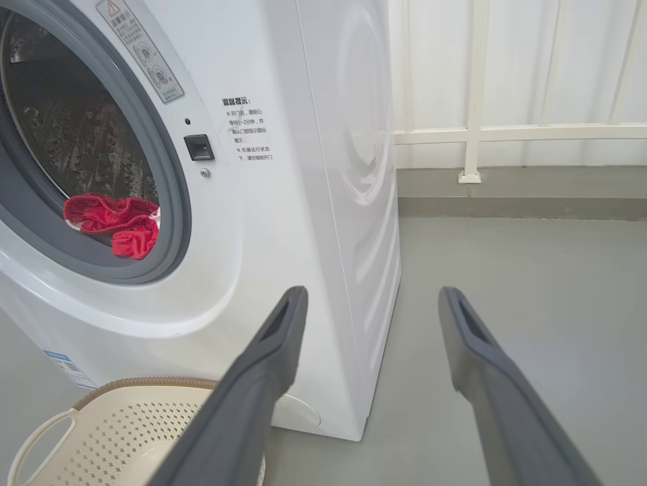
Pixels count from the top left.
Of pixel (241,159) and pixel (497,25), the more remote from the camera is pixel (497,25).
Straight-line distance, pixel (544,145) to pixel (280,209): 98 centimeters.
Comparing pixel (544,145) and pixel (244,113), the more distant object is pixel (544,145).
